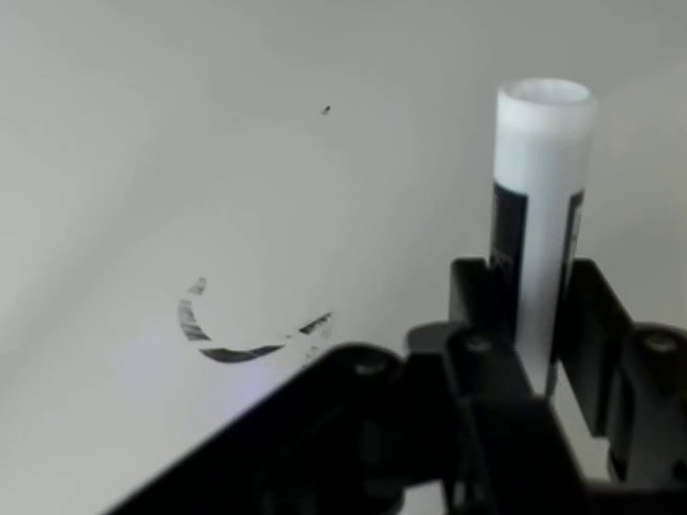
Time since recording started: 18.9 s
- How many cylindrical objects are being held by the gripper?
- Just one
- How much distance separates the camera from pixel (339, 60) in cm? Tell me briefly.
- I'd say 36.0 centimetres.
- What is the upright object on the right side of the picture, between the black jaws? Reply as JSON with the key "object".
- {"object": "marker"}
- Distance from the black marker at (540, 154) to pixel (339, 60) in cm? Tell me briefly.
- Around 23.5 centimetres.
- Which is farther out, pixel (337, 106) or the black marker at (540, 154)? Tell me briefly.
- Pixel (337, 106) lies farther out.
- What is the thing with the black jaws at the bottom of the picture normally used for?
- Gripping and holding objects
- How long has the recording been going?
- The recording has been going for 18.9 seconds.
